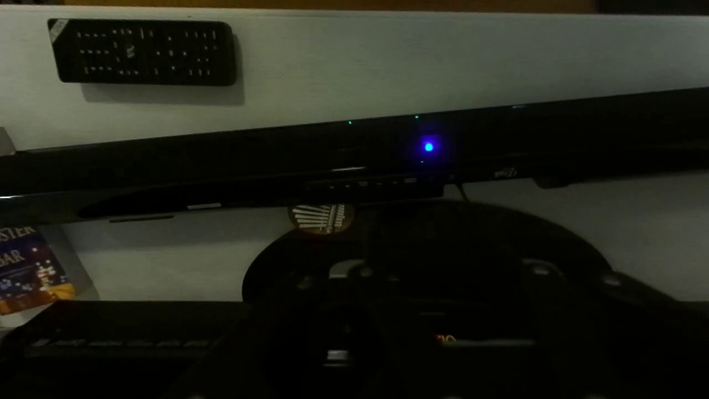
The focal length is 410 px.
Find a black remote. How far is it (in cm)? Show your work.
Pixel: (134, 51)
Endpoints: (53, 50), (234, 54)
Size in the image = sqrt((234 - 53)^2 + (54 - 50)^2) = 181 px
Physical size ≈ 16.1 cm
Distance = focal length * physical size / size in the image = 410 * 16.1 / 181 = 36.5 cm
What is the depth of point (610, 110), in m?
0.343
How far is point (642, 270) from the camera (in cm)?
43.7
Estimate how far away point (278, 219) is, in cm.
43.8
